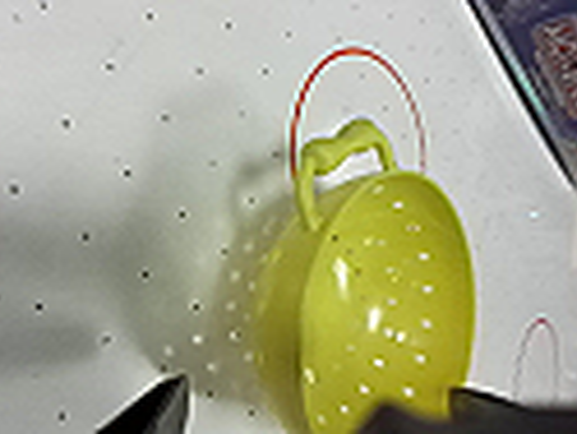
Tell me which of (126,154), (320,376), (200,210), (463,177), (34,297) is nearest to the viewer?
(34,297)

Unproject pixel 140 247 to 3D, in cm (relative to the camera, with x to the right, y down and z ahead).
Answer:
(-5.3, 1.1, 14.7)

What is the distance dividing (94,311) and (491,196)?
33.2 cm

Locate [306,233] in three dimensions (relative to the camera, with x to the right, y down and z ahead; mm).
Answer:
(6, 5, 137)

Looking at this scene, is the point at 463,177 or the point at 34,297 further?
the point at 463,177

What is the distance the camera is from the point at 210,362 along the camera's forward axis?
167mm

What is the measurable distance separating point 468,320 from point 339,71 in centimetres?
14.0

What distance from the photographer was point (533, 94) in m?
0.398

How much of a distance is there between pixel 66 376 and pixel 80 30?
11.4 centimetres

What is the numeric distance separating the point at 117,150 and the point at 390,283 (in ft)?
0.475

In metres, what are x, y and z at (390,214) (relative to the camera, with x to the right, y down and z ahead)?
(0.047, -0.001, 0.200)

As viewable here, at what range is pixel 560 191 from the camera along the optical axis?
499mm

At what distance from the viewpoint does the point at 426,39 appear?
29.2 centimetres

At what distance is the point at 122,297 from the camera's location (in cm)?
14.2

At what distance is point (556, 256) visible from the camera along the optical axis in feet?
1.609

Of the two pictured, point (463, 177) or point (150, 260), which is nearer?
point (150, 260)

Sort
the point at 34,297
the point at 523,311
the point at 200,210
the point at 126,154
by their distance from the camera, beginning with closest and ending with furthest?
1. the point at 34,297
2. the point at 126,154
3. the point at 200,210
4. the point at 523,311

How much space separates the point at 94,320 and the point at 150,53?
9.7 centimetres

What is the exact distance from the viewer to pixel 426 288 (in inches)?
8.34

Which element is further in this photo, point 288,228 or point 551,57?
point 551,57

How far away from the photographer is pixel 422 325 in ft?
0.694

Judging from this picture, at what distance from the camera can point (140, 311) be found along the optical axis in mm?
147

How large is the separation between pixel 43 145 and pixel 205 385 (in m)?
0.108
